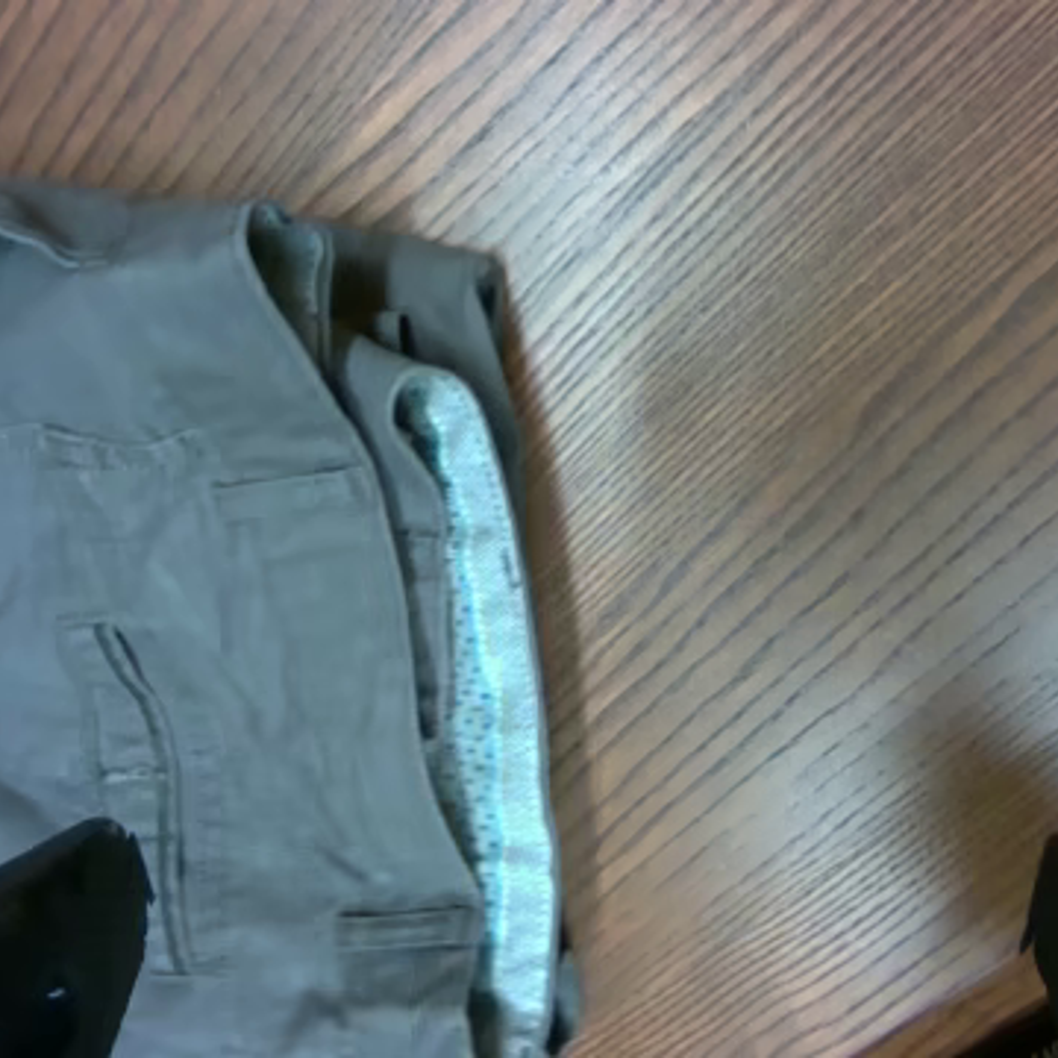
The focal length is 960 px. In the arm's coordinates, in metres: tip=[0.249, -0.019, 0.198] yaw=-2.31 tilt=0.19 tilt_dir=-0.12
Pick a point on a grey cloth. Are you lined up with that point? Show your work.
Grey cloth: pixel (110, 427)
Where the gripper would land: (669, 458)
Error right in the image ≈ -0.169 m
Error up in the image ≈ 0.009 m
Image right, in the arm's axes = (cos(yaw), sin(yaw)) = (cos(-2.31), sin(-2.31)) = (-0.674, -0.739)
Image up, in the arm's axes = (-sin(yaw), cos(yaw)) = (0.739, -0.674)
Move = error right · image right + error up · image up = -0.169 · (-0.674, -0.739) + 0.009 · (0.739, -0.674) = (0.121, 0.119) m
Target = tip + move = (0.249, -0.019) + (0.121, 0.119) = (0.370, 0.100) m
Distance to move = √(0.121² + 0.119²) = 0.170 m
Lined up (within 0.02 m)? 0.170 ≥ 0.02, so no
